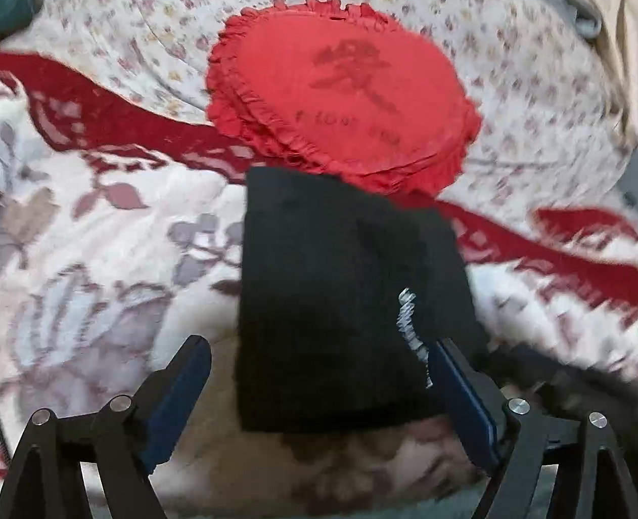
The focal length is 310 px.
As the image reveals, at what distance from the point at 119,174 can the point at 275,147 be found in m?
0.180

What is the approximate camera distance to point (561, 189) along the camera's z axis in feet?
1.956

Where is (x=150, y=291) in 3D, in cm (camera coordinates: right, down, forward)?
(-11.3, 2.1, 18.8)

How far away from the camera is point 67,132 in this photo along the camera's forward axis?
271mm

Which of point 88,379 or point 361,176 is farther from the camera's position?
point 361,176

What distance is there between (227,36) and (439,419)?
586mm

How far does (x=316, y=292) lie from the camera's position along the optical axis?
7.21 inches

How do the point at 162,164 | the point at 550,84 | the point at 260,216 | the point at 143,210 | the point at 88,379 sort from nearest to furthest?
1. the point at 88,379
2. the point at 260,216
3. the point at 143,210
4. the point at 162,164
5. the point at 550,84

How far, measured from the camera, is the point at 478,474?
18.2 centimetres

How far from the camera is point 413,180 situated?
40.8 centimetres

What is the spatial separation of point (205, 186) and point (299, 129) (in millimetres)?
146

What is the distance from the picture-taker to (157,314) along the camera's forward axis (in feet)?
0.589

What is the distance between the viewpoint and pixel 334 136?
0.351 metres

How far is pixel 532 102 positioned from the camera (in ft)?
1.819

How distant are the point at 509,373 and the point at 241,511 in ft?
0.591

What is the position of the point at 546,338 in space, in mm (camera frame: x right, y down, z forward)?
(258, 88, 277)

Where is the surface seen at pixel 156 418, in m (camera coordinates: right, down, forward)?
(-0.043, 0.041, 0.066)

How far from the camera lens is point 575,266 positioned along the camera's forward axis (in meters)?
0.423

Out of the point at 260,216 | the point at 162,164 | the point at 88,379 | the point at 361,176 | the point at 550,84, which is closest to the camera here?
the point at 88,379

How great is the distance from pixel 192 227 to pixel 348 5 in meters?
0.487

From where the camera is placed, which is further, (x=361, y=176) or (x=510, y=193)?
(x=510, y=193)

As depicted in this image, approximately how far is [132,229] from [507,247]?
0.436 meters
